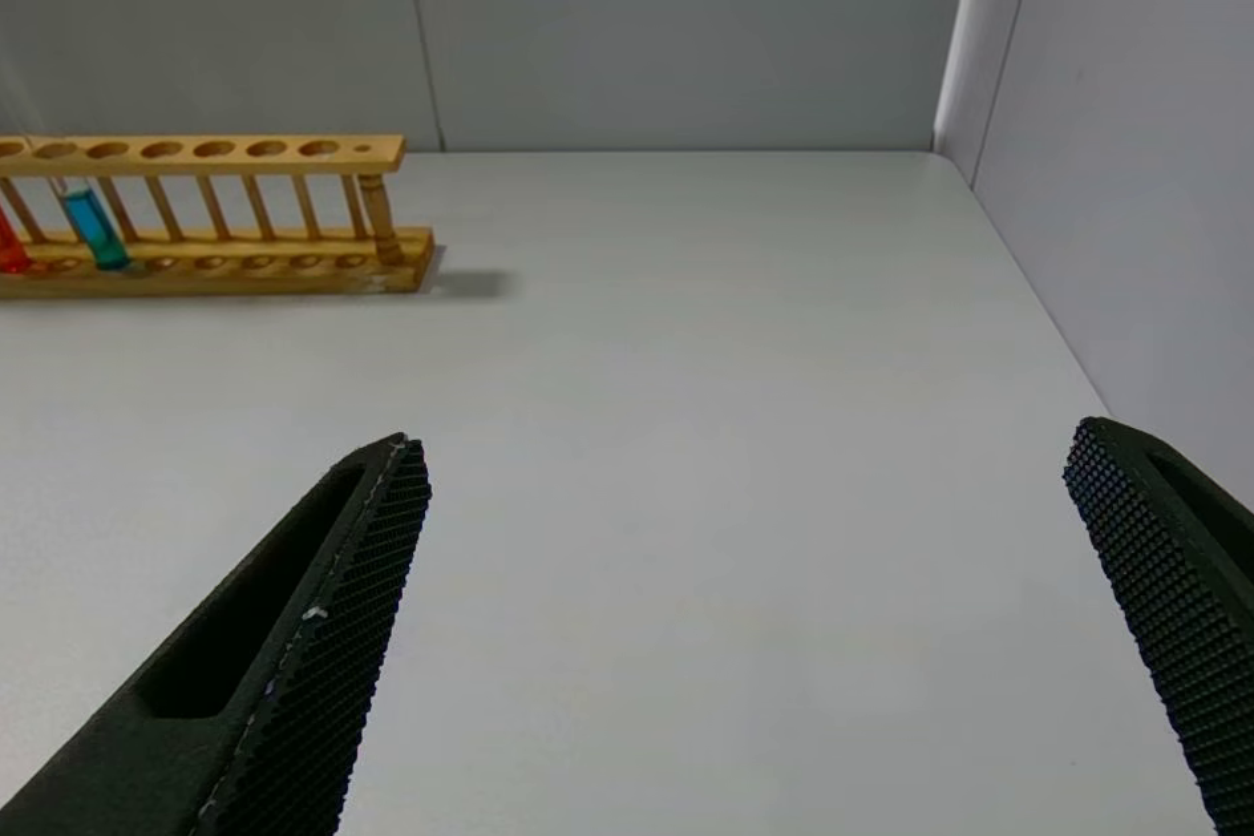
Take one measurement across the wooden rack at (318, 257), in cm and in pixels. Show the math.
Physical size ≈ 9.3 cm
Edges: (128, 137), (129, 295)
Size in pixels = √((129 − 128)² + (295 − 137)²) = 158 px
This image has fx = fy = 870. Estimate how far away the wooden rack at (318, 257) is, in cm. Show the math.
Distance from the camera = focal length × physical size / size in pixels = 870 × 9.3 / 158 = 51.2 cm
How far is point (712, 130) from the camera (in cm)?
76.5
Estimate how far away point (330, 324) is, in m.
0.523
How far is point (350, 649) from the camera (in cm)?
9.2
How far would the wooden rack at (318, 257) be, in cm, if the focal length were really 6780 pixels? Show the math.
Distance from the camera = focal length × physical size / size in pixels = 6780 × 9.3 / 158 = 399.1 cm
